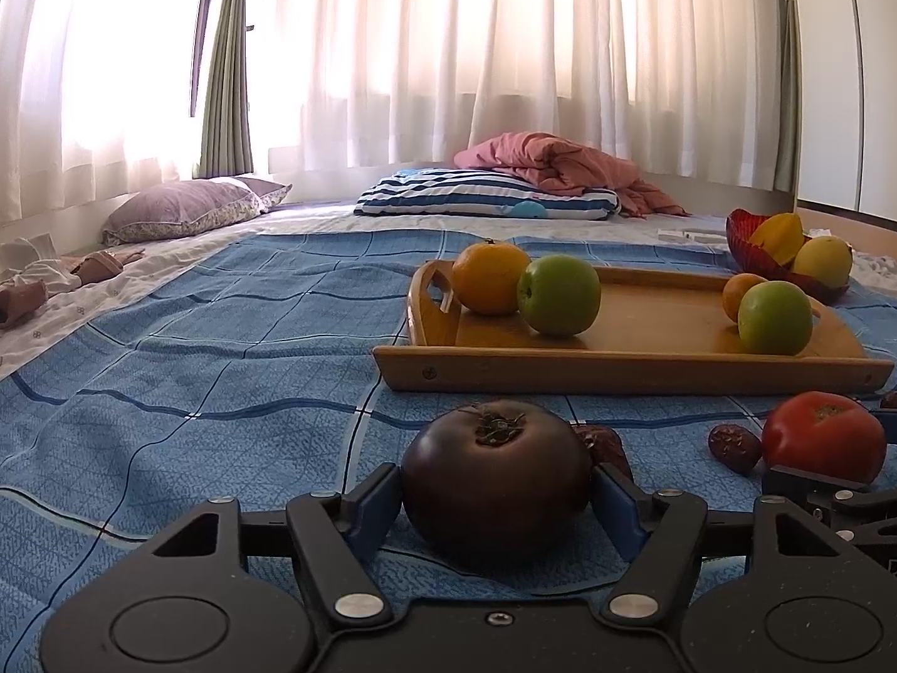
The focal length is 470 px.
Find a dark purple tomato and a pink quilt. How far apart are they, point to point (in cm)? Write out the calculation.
Dark purple tomato: pixel (494, 482), depth ≈ 12.6 cm
Pink quilt: pixel (552, 166), depth ≈ 117.5 cm
Gap across the image ≈ 56.0 cm
Depth gap = 117.5 − 12.6 = 104.9 cm
Total distance = √(gap across the image² + depth gap²) = √(56.0² + 104.9²) = 118.9 cm
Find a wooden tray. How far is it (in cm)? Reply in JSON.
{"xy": [627, 363], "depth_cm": 26.0}
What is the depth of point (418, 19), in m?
1.391
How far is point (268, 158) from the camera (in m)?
1.532
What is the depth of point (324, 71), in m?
1.428
